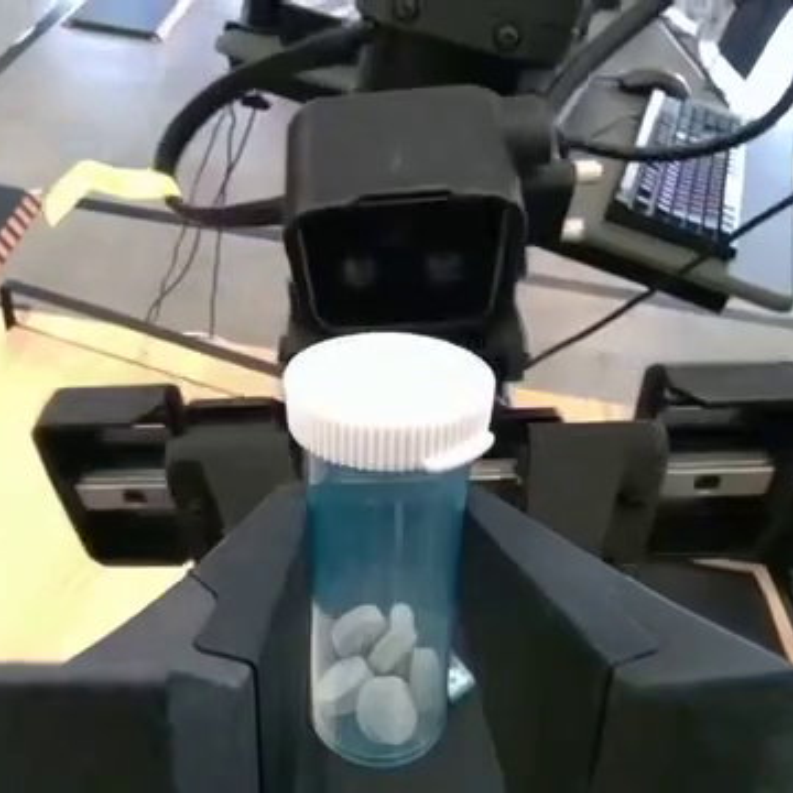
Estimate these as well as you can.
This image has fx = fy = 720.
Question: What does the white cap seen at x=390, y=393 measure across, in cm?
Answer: About 2.5 centimetres.

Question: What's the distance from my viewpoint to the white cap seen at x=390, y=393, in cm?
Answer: It's about 8.8 centimetres away.

